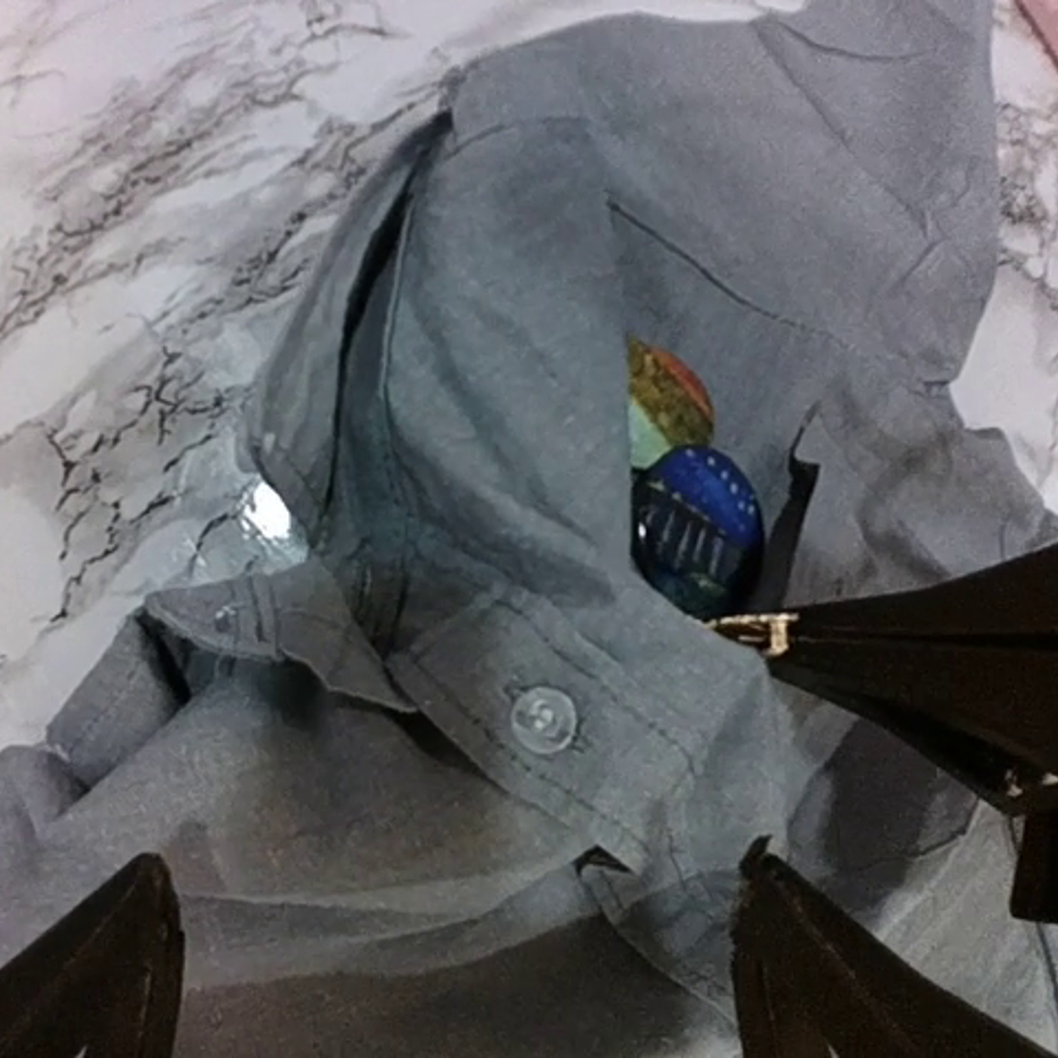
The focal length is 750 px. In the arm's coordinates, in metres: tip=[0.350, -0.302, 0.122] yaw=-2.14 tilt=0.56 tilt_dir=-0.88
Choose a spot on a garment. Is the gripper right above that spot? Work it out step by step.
Garment: at (448, 781)
Going straight down, the gripper lands at: (421, 829)
Gap right in the picture ≈ 0.004 m
Gap up in the picture ≈ 0.009 m
Picture right, in the arm's axes = (cos(yaw), sin(yaw)) = (cos(-2.14), sin(-2.14)) = (-0.539, -0.842)
Picture up, in the arm's axes = (-sin(yaw), cos(yaw)) = (0.842, -0.539)
Move = gap right * picture right + gap up * picture up = 0.004 * (-0.539, -0.842) + 0.009 * (0.842, -0.539) = (0.005, -0.008) m
Goal = tip + move = (0.350, -0.302) + (0.005, -0.008) = (0.355, -0.310) m
Distance to move = sqrt(0.005^2 + (-0.008)^2) = 0.009 m
Lined up (within 0.02 m)? 0.009 < 0.02, so yes
